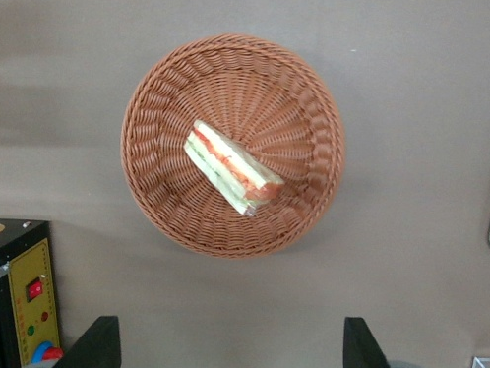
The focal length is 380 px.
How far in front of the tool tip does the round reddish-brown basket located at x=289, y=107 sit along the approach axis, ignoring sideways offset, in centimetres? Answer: Around 39 centimetres
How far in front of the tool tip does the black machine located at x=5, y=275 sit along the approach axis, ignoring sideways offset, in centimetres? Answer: Around 31 centimetres
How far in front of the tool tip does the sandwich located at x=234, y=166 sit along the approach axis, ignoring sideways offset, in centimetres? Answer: Around 31 centimetres
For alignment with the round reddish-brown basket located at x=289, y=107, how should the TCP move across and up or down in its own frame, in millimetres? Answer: 51 millimetres right, 118 millimetres up
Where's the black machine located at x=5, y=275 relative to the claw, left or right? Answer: Left
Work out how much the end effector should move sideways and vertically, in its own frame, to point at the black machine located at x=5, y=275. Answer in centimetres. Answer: 31 centimetres left, 9 centimetres down
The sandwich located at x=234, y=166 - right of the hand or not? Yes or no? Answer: No
